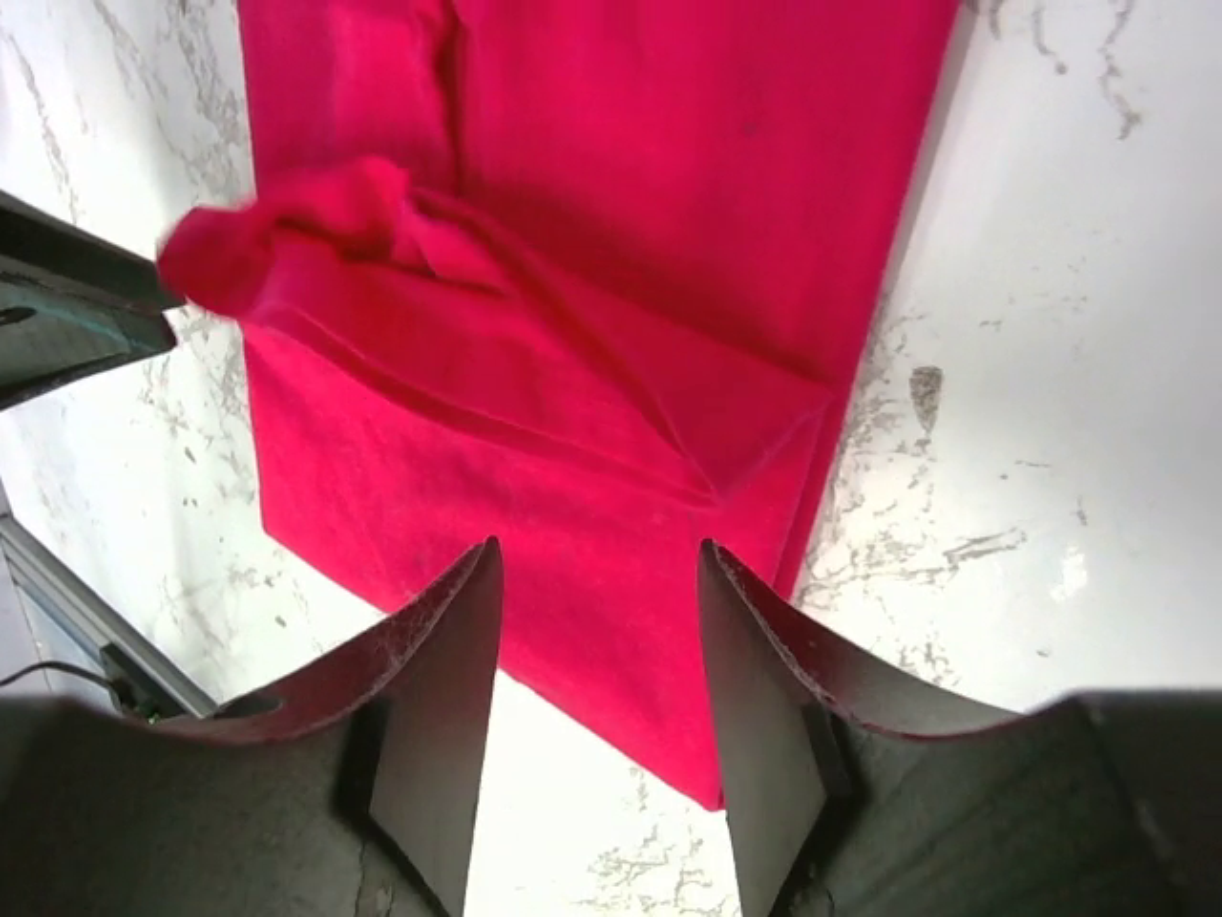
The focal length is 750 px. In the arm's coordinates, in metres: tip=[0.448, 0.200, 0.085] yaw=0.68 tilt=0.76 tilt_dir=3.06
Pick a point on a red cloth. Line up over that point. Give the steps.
Red cloth: pixel (548, 272)
Where the gripper would land: (700, 491)
Gap right in the picture ~ -0.053 m
Gap up in the picture ~ 0.048 m
Picture right, in the arm's axes = (cos(yaw), sin(yaw)) = (cos(0.68), sin(0.68)) = (0.778, 0.629)
Picture up, in the arm's axes = (-sin(yaw), cos(yaw)) = (-0.629, 0.778)
Move = gap right * picture right + gap up * picture up = -0.053 * (0.778, 0.629) + 0.048 * (-0.629, 0.778) = (-0.071, 0.004) m
Goal = tip + move = (0.448, 0.200) + (-0.071, 0.004) = (0.377, 0.204) m
Length of the move = sqrt((-0.071)**2 + 0.004**2) = 0.071 m
Lined up to begin with (within 0.02 m)? 0.071 >= 0.02, so no
